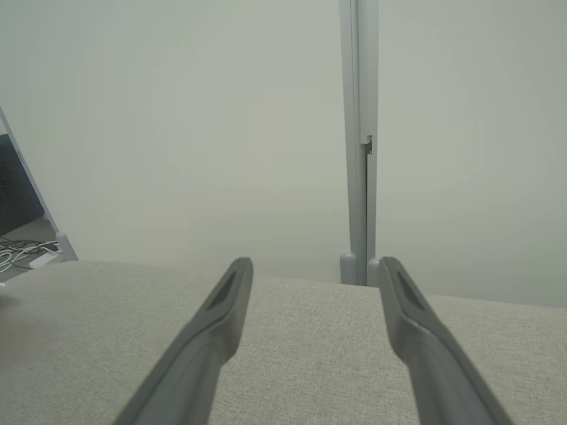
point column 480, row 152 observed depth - 51cm
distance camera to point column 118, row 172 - 88cm
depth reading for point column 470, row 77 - 48cm
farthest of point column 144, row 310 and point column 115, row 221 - Point column 115, row 221
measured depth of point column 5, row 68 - 87cm
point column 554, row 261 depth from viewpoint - 52cm
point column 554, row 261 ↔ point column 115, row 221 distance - 109cm
